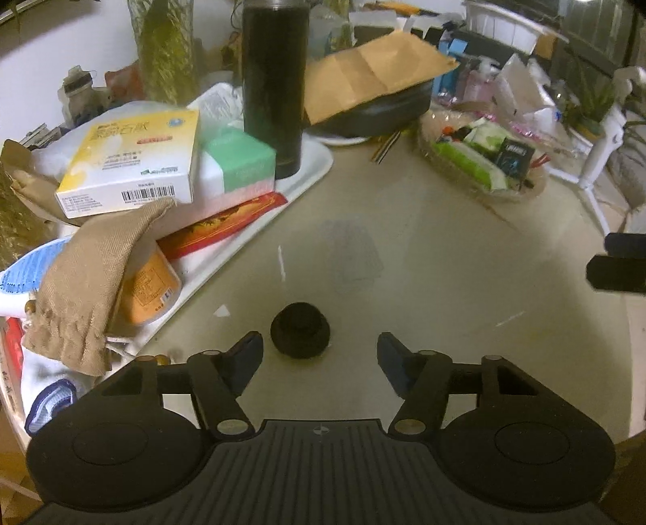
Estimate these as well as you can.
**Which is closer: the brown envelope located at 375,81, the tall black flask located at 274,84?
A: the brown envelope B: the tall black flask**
B

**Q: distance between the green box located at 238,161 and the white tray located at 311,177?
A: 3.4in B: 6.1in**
A

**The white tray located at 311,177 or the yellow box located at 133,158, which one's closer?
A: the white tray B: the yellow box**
B

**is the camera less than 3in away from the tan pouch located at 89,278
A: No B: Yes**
A

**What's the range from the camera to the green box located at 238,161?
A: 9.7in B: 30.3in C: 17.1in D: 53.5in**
A

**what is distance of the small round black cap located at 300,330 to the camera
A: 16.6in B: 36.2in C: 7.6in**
C

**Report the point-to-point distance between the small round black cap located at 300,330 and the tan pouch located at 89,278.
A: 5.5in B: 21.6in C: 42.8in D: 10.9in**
A

